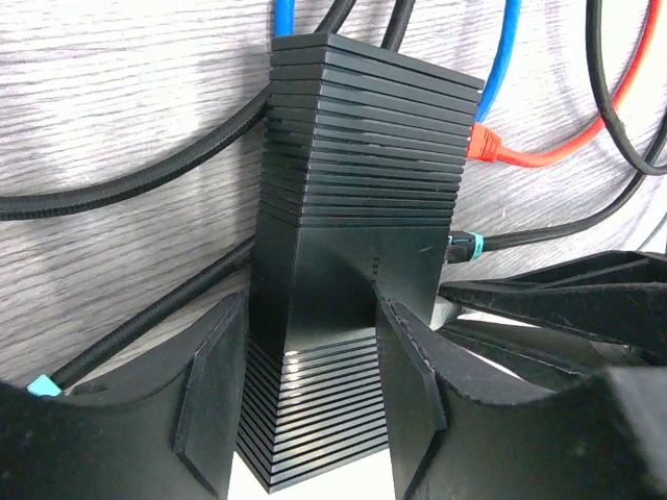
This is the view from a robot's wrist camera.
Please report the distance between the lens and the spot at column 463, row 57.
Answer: About 7.9in
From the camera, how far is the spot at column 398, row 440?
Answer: About 4.3in
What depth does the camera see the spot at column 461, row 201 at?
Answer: About 8.5in
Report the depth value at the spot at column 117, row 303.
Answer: About 5.1in
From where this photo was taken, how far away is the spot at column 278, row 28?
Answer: About 5.6in
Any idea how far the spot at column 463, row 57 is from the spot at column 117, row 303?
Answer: About 6.8in
